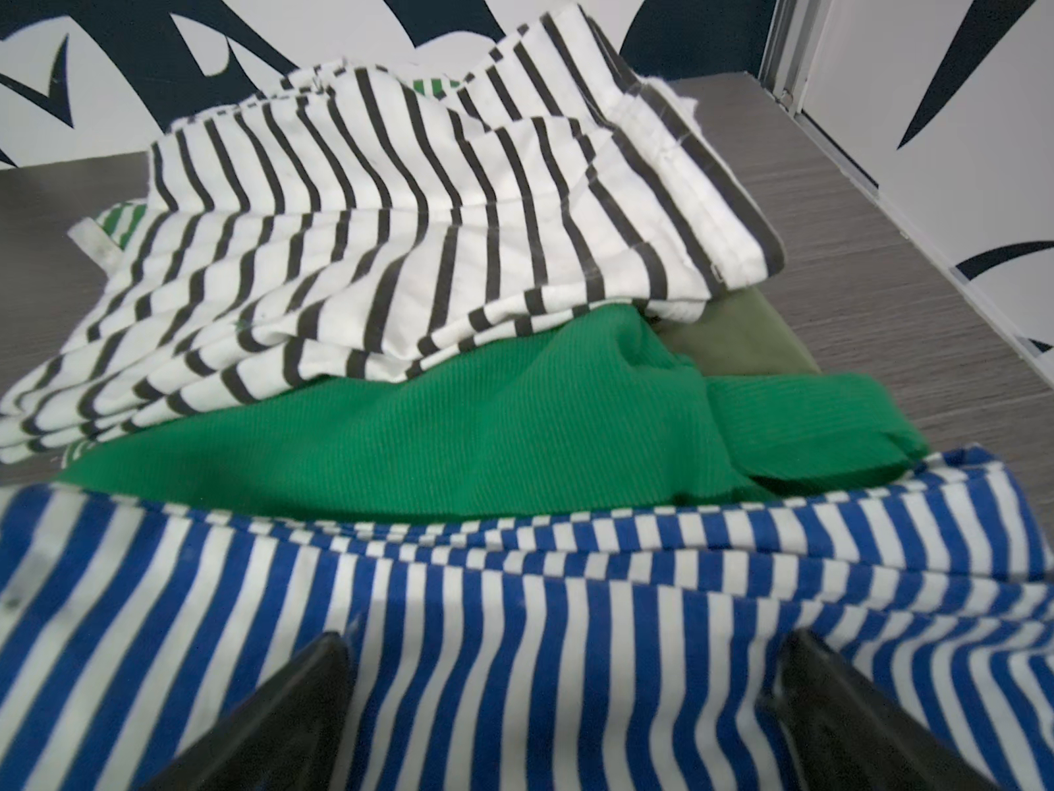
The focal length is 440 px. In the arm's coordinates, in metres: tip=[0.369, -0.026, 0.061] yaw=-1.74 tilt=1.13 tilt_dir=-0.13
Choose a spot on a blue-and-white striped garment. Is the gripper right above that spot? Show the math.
Blue-and-white striped garment: pixel (582, 582)
Spot straight below the gripper: (588, 651)
Error right in the image: about -0.001 m
Error up in the image: about 0.013 m
Image right, in the arm's axes = (cos(yaw), sin(yaw)) = (cos(-1.74), sin(-1.74)) = (-0.168, -0.986)
Image up, in the arm's axes = (-sin(yaw), cos(yaw)) = (0.986, -0.168)
Move = error right * image right + error up * image up = -0.001 * (-0.168, -0.986) + 0.013 * (0.986, -0.168) = (0.013, -0.001) m
Goal = tip + move = (0.369, -0.026) + (0.013, -0.001) = (0.382, -0.027) m
Distance to move = sqrt(0.013^2 + (-0.001)^2) = 0.013 m
Lined up (within 0.02 m)? 0.013 < 0.02, so yes
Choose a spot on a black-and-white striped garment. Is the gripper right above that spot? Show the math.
Black-and-white striped garment: pixel (411, 239)
Spot straight below the gripper: (588, 651)
Error right in the image: about -0.079 m
Error up in the image: about 0.151 m
Image right, in the arm's axes = (cos(yaw), sin(yaw)) = (cos(-1.74), sin(-1.74)) = (-0.168, -0.986)
Image up, in the arm's axes = (-sin(yaw), cos(yaw)) = (0.986, -0.168)
Move = error right * image right + error up * image up = -0.079 * (-0.168, -0.986) + 0.151 * (0.986, -0.168) = (0.162, 0.053) m
Goal = tip + move = (0.369, -0.026) + (0.162, 0.053) = (0.531, 0.027) m
Distance to move = sqrt(0.162^2 + 0.053^2) = 0.170 m
Lined up (within 0.02 m)? 0.170 >= 0.02, so no
